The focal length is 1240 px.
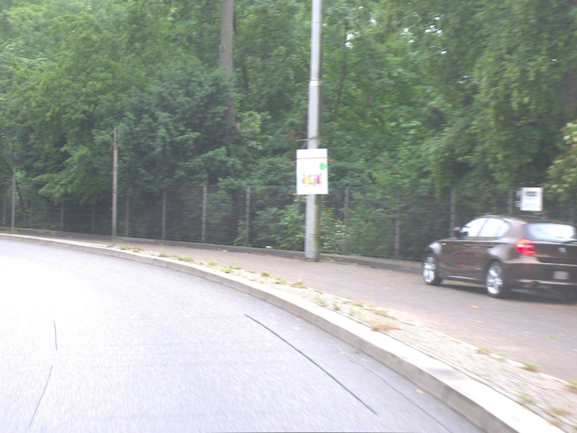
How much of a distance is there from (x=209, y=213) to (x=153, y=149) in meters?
2.93

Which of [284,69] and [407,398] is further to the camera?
[284,69]

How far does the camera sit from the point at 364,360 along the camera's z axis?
1145 centimetres

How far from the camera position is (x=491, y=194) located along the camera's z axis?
2899 cm

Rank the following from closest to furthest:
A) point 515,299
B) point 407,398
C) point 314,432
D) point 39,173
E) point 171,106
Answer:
point 314,432, point 407,398, point 515,299, point 171,106, point 39,173

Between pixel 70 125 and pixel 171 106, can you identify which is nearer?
pixel 171 106

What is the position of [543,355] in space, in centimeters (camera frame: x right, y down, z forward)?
(256, 139, 1240)

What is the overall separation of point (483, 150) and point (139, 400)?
23859 millimetres

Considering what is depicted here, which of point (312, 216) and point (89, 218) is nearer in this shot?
point (312, 216)

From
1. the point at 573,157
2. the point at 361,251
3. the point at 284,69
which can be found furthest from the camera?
the point at 284,69

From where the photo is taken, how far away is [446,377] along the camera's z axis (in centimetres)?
951

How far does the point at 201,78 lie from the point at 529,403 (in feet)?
118

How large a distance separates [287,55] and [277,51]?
4694 millimetres

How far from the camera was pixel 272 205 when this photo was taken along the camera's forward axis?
132ft

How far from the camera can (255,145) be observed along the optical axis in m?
43.5

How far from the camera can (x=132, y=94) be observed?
42941 mm

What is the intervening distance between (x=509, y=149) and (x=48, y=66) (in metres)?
32.2

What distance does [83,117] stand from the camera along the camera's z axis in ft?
145

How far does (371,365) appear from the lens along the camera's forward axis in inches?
434

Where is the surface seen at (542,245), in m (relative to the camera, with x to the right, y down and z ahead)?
(4.20, 0.48, 20.34)

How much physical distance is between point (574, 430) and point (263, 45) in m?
49.2

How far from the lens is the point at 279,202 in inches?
1531

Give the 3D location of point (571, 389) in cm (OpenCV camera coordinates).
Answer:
(212, 129, 921)
